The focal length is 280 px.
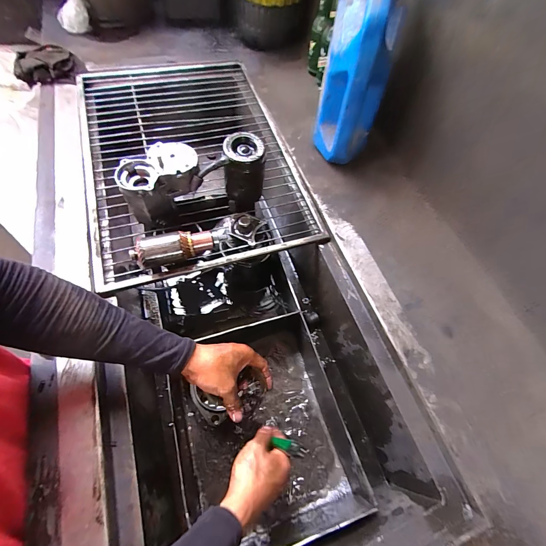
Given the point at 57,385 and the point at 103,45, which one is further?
the point at 103,45

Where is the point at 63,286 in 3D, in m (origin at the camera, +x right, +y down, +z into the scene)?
(-0.242, 0.015, 0.328)

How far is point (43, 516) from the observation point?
32.4 centimetres

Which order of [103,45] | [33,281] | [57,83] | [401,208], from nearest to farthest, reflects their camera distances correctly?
[33,281] < [401,208] < [57,83] < [103,45]

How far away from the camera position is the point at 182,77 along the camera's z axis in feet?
2.59

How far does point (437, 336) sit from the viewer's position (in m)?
0.47

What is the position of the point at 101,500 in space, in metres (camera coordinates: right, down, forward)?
(-0.203, 0.270, 0.336)

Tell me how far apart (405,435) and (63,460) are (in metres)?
0.48

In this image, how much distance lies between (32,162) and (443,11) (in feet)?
3.71

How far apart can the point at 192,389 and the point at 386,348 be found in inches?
14.08

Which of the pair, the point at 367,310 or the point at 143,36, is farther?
the point at 143,36

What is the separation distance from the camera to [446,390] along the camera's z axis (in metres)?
0.43

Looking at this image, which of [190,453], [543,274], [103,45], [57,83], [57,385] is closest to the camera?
[57,385]

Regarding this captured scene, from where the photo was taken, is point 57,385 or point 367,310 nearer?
point 57,385

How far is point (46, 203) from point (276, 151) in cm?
48.8

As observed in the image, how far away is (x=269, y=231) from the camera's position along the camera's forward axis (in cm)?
56.9

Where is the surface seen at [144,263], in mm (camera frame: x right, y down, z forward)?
(-216, -16, 478)

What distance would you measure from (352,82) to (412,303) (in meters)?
0.40

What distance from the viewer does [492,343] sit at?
0.47 metres

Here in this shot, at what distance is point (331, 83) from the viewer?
552 mm

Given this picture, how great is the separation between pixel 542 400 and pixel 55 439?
687 mm

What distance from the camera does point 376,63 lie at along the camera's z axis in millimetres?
468

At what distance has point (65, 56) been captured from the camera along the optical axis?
697 millimetres
